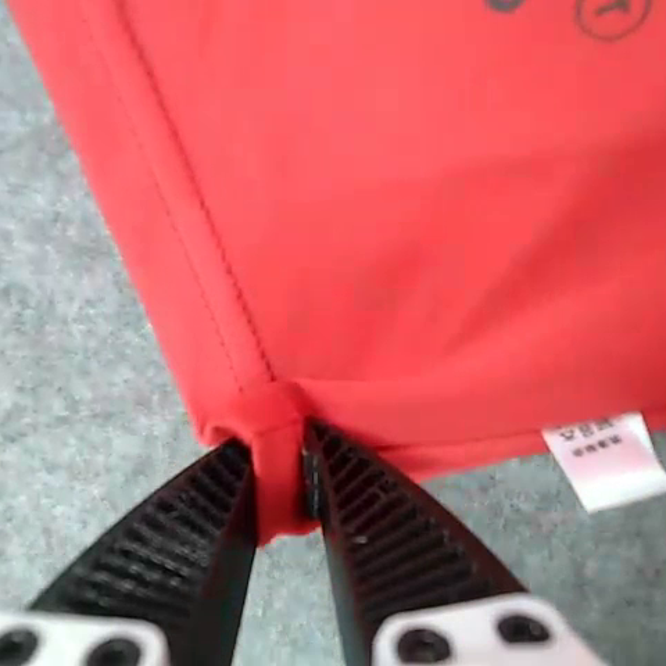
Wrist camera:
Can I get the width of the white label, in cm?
1.7 cm
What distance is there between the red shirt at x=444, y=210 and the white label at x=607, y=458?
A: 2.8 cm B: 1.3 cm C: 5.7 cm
C: 5.7 cm
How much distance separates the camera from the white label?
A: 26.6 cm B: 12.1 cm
B: 12.1 cm
